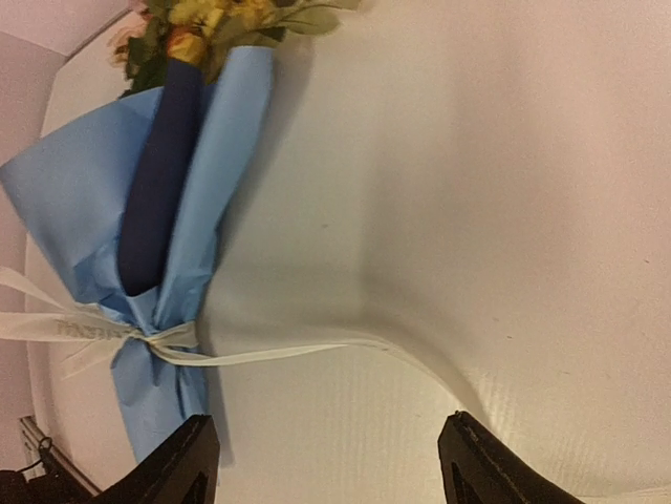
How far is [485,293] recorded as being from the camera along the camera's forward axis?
0.619 feet

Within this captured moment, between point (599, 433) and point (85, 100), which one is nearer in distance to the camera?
point (599, 433)

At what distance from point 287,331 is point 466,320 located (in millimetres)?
119

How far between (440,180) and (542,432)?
16.2 centimetres

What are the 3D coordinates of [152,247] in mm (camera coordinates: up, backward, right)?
(3, -211, -111)

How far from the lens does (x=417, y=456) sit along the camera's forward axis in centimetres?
19.9

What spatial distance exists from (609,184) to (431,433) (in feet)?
0.592

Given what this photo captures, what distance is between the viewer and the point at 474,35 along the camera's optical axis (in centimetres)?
19.4

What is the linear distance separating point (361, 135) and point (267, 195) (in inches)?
3.13

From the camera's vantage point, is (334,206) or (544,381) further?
(334,206)

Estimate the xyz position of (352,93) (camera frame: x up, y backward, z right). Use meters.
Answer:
(0.108, -0.231, 0.017)

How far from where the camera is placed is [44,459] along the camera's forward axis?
1.385ft

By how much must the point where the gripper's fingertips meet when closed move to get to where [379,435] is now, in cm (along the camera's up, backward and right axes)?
(-6.6, -11.7, 3.1)

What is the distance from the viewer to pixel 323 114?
0.789 ft

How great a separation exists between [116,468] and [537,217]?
0.517 m

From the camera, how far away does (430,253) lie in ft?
0.670

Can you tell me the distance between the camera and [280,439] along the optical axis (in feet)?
0.799

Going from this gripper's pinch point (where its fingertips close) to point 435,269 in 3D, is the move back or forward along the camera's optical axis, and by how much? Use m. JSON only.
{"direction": "forward", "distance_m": 0.108}

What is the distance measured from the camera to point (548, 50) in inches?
6.79

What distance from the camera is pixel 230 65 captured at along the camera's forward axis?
0.579 feet

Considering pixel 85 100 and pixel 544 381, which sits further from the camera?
pixel 85 100

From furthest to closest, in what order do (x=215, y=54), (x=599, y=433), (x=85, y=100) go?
(x=85, y=100) > (x=215, y=54) > (x=599, y=433)

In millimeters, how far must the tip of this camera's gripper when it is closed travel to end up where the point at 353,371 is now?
131

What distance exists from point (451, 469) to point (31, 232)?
0.280 m

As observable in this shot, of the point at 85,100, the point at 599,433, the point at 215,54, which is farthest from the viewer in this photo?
the point at 85,100

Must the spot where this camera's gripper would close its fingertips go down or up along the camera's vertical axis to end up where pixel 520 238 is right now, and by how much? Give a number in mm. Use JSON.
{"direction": "up", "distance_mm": 59}

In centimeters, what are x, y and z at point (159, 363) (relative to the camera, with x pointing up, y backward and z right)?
(-8.1, -23.7, -12.3)
